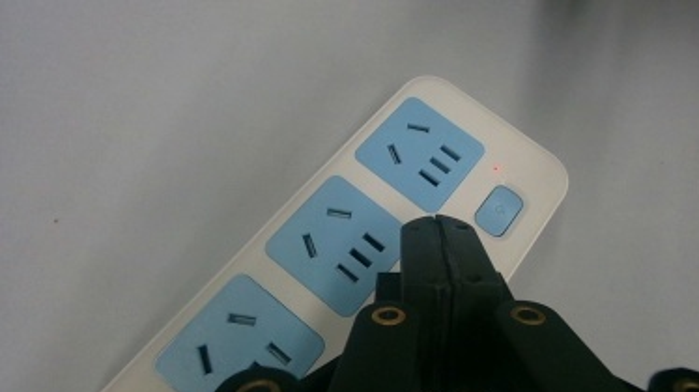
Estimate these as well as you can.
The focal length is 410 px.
Tell me how wide the blue switch located at (501, 206) is. I need it in centimetres.
=> 1.2 cm
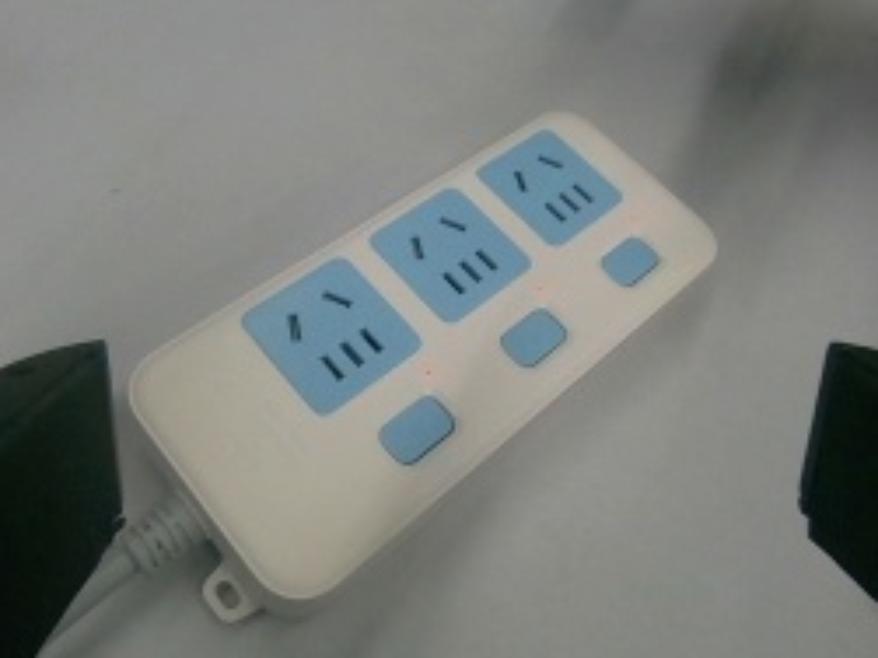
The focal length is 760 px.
Tell me how wide the power strip located at (344, 393) is. I need it in centimetres.
=> 6.8 cm
